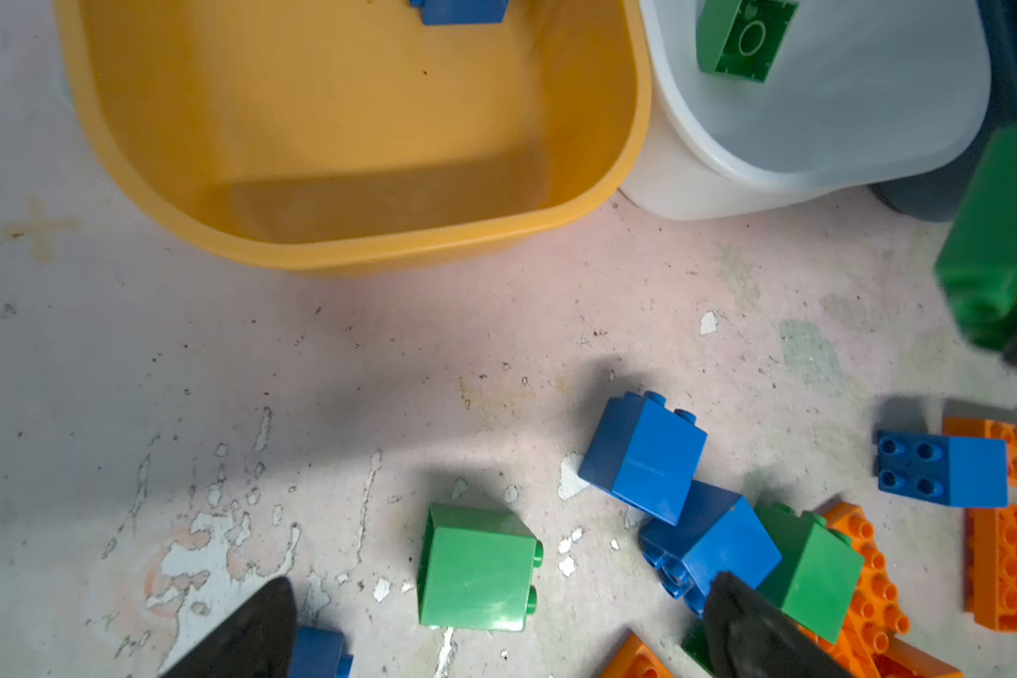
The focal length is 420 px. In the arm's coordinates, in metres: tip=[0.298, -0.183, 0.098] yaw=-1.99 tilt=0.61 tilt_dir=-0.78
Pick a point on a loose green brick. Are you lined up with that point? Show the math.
Loose green brick: at (476, 567)
Spot straight below the gripper: (453, 513)
Error right in the picture ≈ 0.007 m
Error up in the picture ≈ -0.016 m
Picture right, in the arm's axes = (cos(yaw), sin(yaw)) = (cos(-1.99), sin(-1.99)) = (-0.407, -0.913)
Picture up, in the arm's axes = (-sin(yaw), cos(yaw)) = (0.913, -0.407)
Move = error right · picture right + error up · picture up = 0.007 · (-0.407, -0.913) + (-0.016) · (0.913, -0.407) = (-0.017, 0.000) m
Target = tip + move = (0.298, -0.183) + (-0.017, 0.000) = (0.281, -0.183) m
Length of the move = √((-0.017)² + 0.000²) = 0.017 m
Lined up (within 0.02 m)? 0.017 < 0.02, so yes
